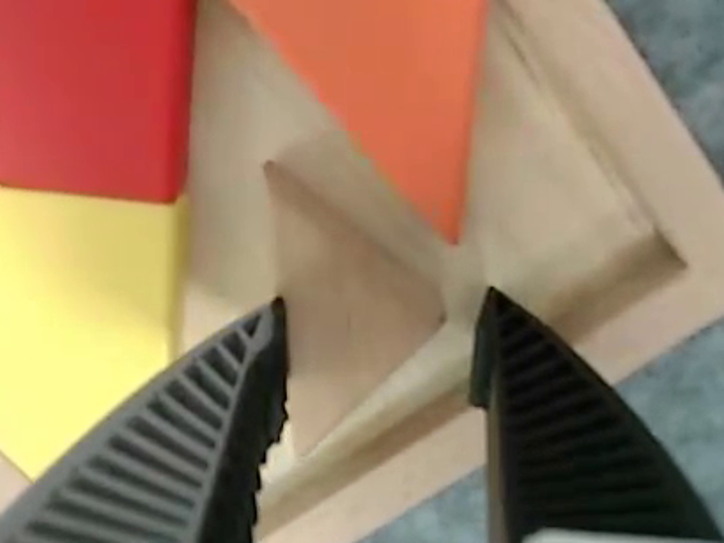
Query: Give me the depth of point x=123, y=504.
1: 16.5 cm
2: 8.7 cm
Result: 2
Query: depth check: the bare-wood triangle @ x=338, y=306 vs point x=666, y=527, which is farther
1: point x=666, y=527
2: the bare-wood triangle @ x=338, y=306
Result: 2
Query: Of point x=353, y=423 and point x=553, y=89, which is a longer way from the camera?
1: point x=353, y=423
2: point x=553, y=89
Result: 1
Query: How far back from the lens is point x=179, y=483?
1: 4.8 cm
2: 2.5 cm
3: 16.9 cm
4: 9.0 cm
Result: 4
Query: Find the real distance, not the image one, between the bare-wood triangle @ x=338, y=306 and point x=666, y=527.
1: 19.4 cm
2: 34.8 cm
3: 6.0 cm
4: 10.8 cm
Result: 3
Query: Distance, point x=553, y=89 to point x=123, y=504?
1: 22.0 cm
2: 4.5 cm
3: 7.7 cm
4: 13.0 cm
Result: 3
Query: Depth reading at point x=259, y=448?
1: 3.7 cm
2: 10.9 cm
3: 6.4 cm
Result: 2
